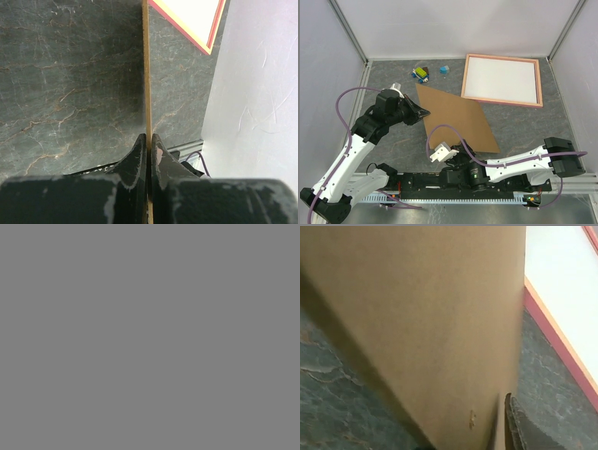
- Say how far the board at pixel (402, 281) is from the point at (419, 350).
- 0.014 m
- In the actual world, the point at (450, 343) is how far from the point at (427, 356)?
- 0.015 m
- Checking: how far is the point at (465, 399) from my camera right now?
(a) 0.052 m
(b) 0.016 m
(c) 0.029 m
(d) 0.093 m
- (d) 0.093 m
- The point at (465, 399) from the point at (413, 317), distance?
(a) 0.036 m
(b) 0.021 m
- (a) 0.036 m
- Looking at this photo, what's the depth of the point at (450, 343)?
(a) 0.179 m
(b) 0.040 m
(c) 0.085 m
- (c) 0.085 m
- The point at (376, 313) or the point at (318, 430), which one's closer?
(a) the point at (318, 430)
(b) the point at (376, 313)
- (b) the point at (376, 313)
- Find the distance between the point at (413, 317) and the camera.
(a) 0.066 m
(b) 0.095 m
- (a) 0.066 m
- Could you tell me how far apart the point at (318, 430) and the point at (376, 313) really are?
(a) 0.476 m
(b) 0.233 m
(c) 0.114 m
- (b) 0.233 m
